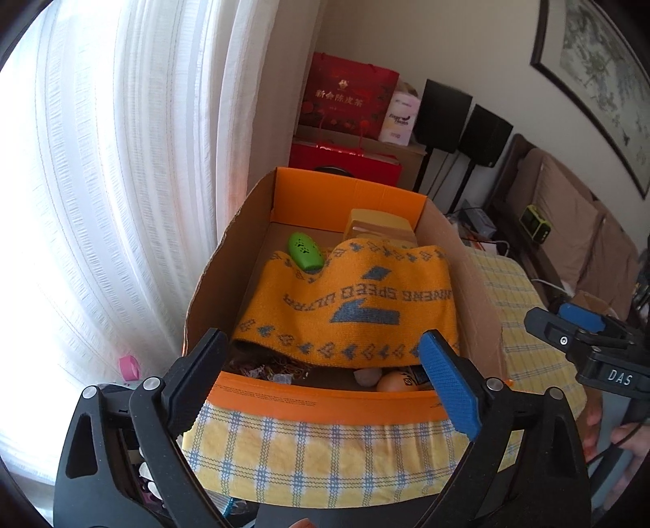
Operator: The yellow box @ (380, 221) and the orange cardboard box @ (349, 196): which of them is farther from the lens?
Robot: It would be the orange cardboard box.
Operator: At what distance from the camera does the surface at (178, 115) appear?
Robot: Estimated at 20.7 centimeters.
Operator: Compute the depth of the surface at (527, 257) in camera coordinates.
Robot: Looks like 63.2 centimeters.
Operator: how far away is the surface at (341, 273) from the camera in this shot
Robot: I'd say 22.6 centimeters.
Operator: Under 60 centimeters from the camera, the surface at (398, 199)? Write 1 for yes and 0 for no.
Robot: 1
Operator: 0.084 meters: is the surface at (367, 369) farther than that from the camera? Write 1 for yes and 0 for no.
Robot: 1
